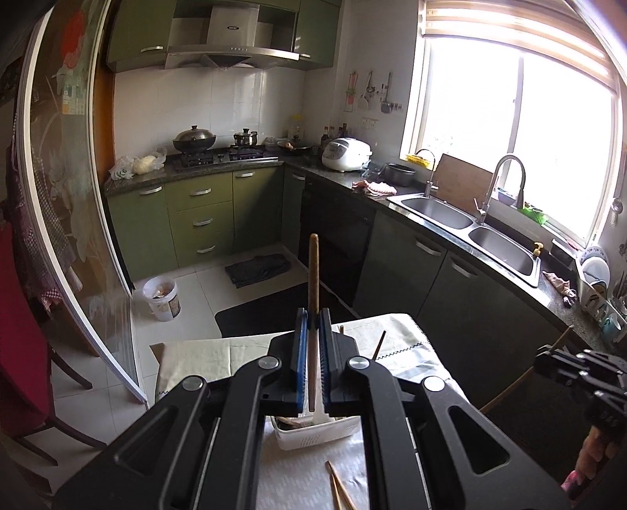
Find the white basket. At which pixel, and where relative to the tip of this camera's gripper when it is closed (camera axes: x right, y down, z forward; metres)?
(316, 432), offset (0.006, 0.174, 0.102)

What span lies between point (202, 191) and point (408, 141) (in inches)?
56.63

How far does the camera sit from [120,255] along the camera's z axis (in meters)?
1.25

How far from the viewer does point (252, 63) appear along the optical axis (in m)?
1.43

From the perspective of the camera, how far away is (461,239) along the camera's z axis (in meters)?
0.84

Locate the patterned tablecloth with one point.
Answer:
(203, 358)

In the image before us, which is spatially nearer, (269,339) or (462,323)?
(269,339)

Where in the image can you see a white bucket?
[162,296]

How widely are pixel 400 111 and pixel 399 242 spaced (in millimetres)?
1002

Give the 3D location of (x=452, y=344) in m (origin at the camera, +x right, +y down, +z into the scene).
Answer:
(0.630, 0.389, 0.898)

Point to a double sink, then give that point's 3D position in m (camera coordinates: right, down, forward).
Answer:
(467, 221), at (0.815, -0.185, 1.063)

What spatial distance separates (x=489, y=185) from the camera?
1.01 metres

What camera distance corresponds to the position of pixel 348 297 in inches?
57.65

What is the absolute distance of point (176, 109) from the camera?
1415 mm

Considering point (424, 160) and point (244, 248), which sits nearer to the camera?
point (424, 160)

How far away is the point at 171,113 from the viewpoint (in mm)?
1410

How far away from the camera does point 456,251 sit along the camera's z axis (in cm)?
80.6

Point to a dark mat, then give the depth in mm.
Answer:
(256, 269), 1810 mm

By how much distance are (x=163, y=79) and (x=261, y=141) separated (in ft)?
3.58

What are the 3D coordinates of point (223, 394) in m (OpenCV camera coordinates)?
(-0.030, 0.046, 0.068)

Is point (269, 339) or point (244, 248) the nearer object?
point (269, 339)

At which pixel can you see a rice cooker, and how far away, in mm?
[347,153], 1398 mm

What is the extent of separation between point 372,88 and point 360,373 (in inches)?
76.41
